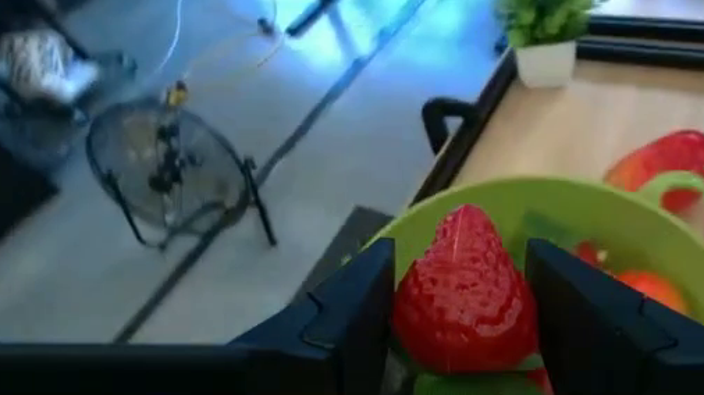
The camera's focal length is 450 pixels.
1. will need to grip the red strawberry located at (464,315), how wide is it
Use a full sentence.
For the red strawberry located at (464,315), the width is 2.7 cm.
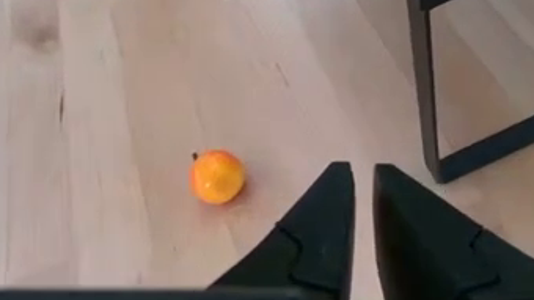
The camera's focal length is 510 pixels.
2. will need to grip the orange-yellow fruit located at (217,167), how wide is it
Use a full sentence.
For the orange-yellow fruit located at (217,167), the width is 3.1 cm.
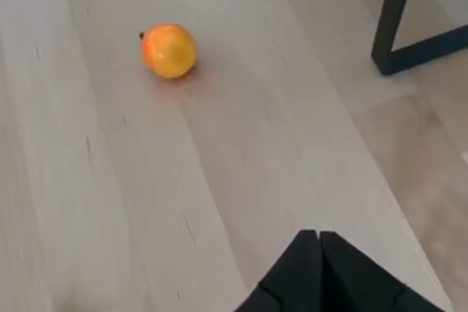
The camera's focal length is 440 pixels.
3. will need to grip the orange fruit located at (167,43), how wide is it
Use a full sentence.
For the orange fruit located at (167,43), the width is 3.0 cm.
